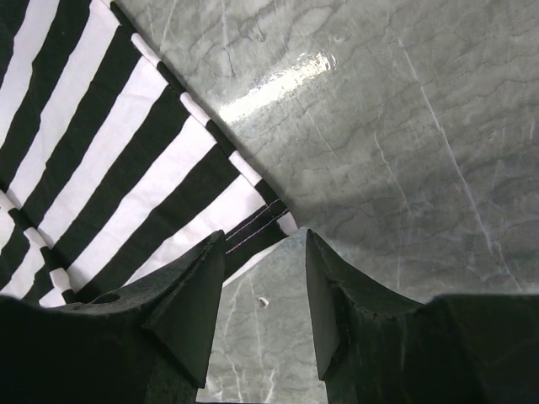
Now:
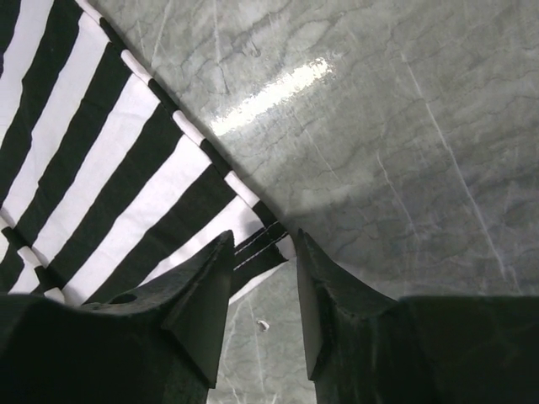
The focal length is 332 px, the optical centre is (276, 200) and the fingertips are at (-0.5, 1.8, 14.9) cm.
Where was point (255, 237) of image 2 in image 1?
[257, 215]
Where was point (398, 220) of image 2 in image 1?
[393, 198]
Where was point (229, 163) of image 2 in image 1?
[233, 144]
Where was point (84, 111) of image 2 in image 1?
[93, 93]
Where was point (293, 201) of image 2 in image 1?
[294, 180]
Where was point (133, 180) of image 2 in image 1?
[140, 161]
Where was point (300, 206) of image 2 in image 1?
[300, 185]
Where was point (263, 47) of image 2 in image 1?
[268, 32]
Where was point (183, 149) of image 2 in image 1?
[189, 129]
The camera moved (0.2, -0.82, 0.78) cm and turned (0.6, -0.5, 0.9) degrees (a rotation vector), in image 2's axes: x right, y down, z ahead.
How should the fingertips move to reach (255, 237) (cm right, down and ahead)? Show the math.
Match in image 1: (257, 215)
Lens distortion: small
Without the rotation = (257, 215) rotated by (-0.6, 0.5, -0.9) degrees = (260, 219)
Parallax in y = 219 − 237 = -18 px
Pixels from centre = 219 − 200 = 19 px
Depth = (focal length × move down − pixels from centre × move ahead) / parallax = (332 × (-0.82) − 19 × 0.78) / (-18) = (-272.24 − 14.82) / (-18) = -287.06 / (-18) = 15.9 cm
Right of the camera = (x − centre x) × depth / focal length = (255 − 276) × 15.9 / 332 = -1.0 cm
Down from the camera = (y − centre y) × depth / focal length = (237 − 200) × 15.9 / 332 = 1.8 cm
From the fingertips = (right, down, depth) − fingertips = (-1.0, 1.8, 15.9) − (-0.5, 1.8, 14.9) = (-0.5, 0.0, 1.0) cm
Would closing now pinch that exact spot? maybe
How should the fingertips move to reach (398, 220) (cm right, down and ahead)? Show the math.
Match in image 1: (393, 198)
Lens distortion: small
Without the rotation = (393, 198) rotated by (-0.6, 0.5, -0.9) degrees = (396, 200)
Parallax in y = 200 − 220 = -20 px
Pixels from centre = 200 − 200 = 0 px
Depth = (focal length × move down − pixels from centre × move ahead) / parallax = (332 × (-0.82) − 0 × 0.78) / (-20) = (-272.24 − 0) / (-20) = -272.24 / (-20) = 13.6 cm
Right of the camera = (x − centre x) × depth / focal length = (398 − 276) × 13.6 / 332 = 5.0 cm
Down from the camera = (y − centre y) × depth / focal length = (220 − 200) × 13.6 / 332 = 0.8 cm
From the fingertips = (right, down, depth) − fingertips = (5.0, 0.8, 13.6) − (-0.5, 1.8, 14.9) = (5.5, -1.0, -1.3) cm
Would closing now pinch that exact spot? no
